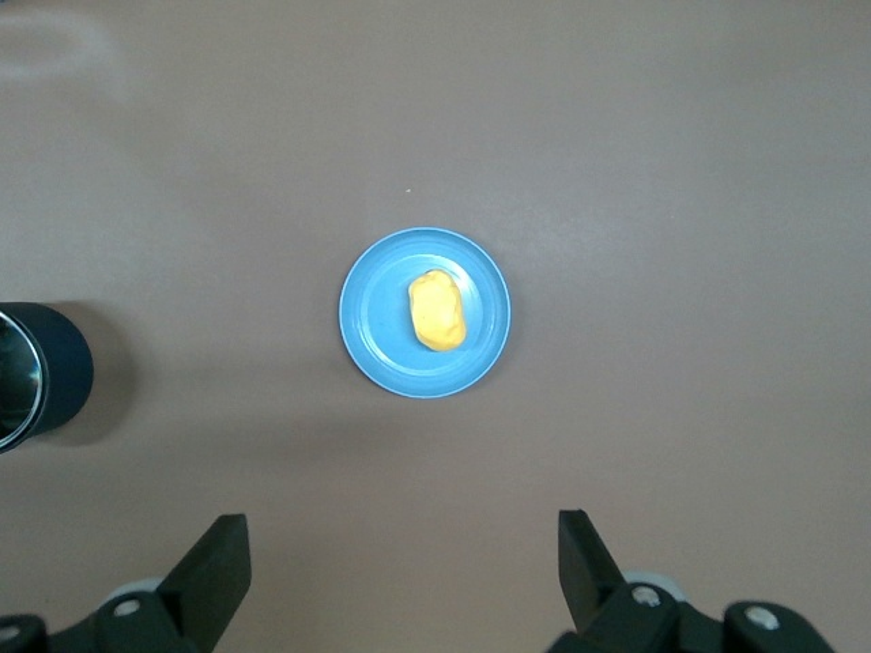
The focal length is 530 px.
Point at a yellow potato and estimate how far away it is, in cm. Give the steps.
Position in the image: (433, 293)
Edge pixels: (430, 271), (443, 349)
Size in pixels = √((443 − 430)² + (349 − 271)²) = 79 px
Actual size ≈ 8.8 cm
Depth = focal length × actual size / size in pixels = 530 × 8.8 / 79 = 59.0 cm
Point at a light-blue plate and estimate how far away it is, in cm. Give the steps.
Position in the image: (383, 343)
Edge pixels: (339, 312), (509, 312)
Size in pixels = 509 − 339 = 170 px
Actual size ≈ 19.7 cm
Depth = focal length × actual size / size in pixels = 530 × 19.7 / 170 = 61.4 cm
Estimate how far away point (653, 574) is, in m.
0.65
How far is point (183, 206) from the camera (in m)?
0.62
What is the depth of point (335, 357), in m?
0.63
